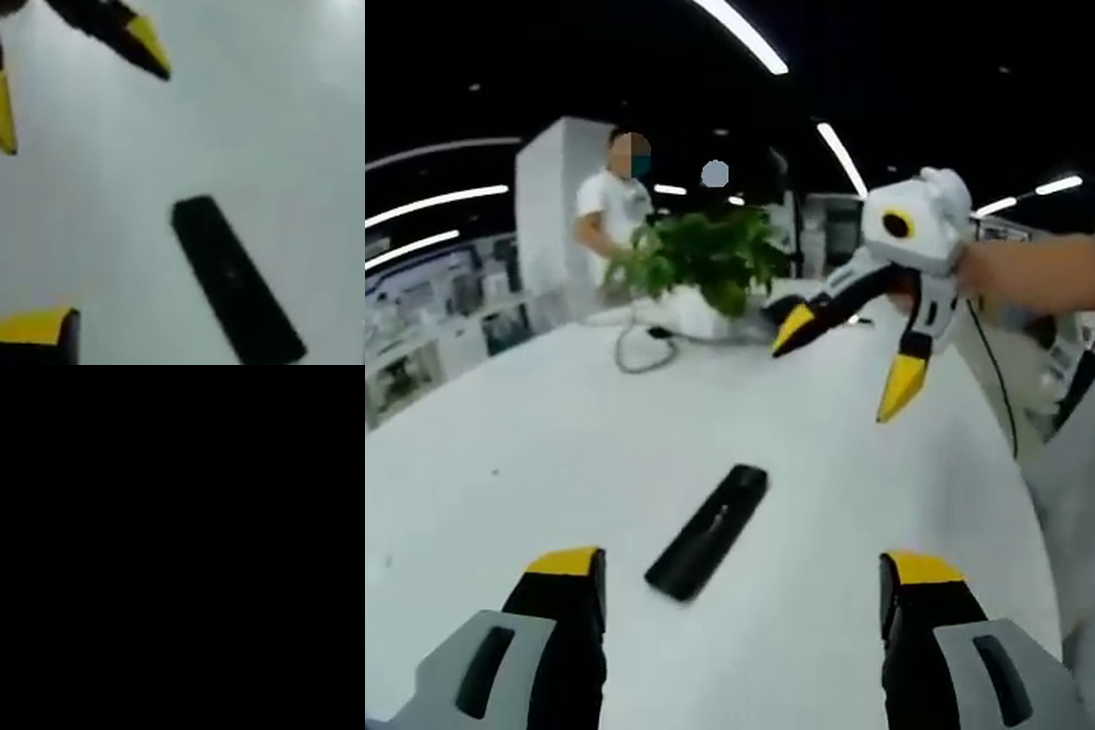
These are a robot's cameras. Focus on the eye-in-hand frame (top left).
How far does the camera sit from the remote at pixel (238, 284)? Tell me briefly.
About 254 mm.

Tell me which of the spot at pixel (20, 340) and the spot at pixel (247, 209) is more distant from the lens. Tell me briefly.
The spot at pixel (247, 209).

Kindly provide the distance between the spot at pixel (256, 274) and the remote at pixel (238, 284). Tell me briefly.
About 17 mm apart.

